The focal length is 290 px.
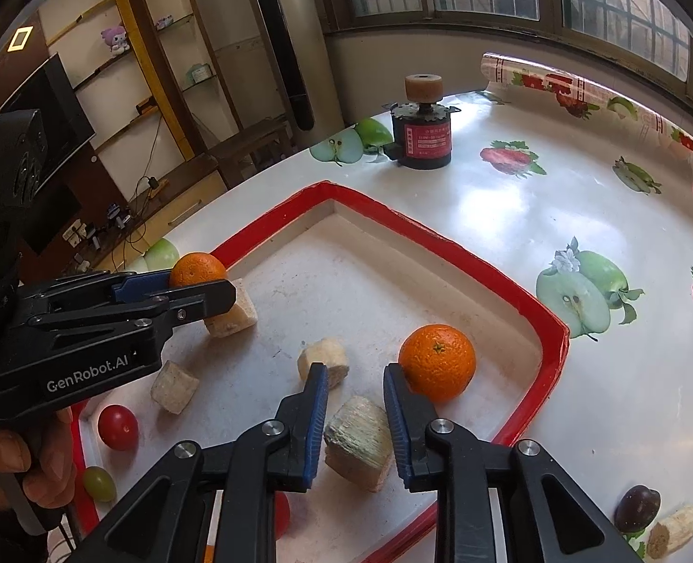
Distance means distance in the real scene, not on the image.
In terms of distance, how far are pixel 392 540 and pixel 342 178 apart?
11.26 inches

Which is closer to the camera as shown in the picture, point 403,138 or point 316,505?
point 316,505

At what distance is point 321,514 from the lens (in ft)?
0.35

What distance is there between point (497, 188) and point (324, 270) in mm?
172

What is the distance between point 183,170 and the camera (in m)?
1.58

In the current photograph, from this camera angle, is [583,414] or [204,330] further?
[204,330]

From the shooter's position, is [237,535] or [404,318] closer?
[237,535]

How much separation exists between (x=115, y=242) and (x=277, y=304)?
1.66 meters

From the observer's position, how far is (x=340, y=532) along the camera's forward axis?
0.325 ft

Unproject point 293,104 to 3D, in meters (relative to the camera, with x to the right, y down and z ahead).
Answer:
(-0.337, -1.118, 1.582)

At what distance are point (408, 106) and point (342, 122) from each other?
5.965 ft

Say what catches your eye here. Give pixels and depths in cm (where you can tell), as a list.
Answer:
- pale banana chunk [357, 442]: 9.9 cm
- green grape [99, 482]
- cork-coloured wheel [424, 90]: 20.8 cm
- dark plum [637, 508]
- red tomato [117, 426]: 12.5 cm

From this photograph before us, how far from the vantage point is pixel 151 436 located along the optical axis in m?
0.14

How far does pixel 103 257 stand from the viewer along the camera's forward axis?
3.974ft

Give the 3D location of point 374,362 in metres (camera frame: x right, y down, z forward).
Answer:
(0.015, 0.043, 0.153)

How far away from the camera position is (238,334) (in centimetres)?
18.2

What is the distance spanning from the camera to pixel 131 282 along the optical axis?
137 millimetres

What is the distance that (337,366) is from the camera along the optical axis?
0.438 ft
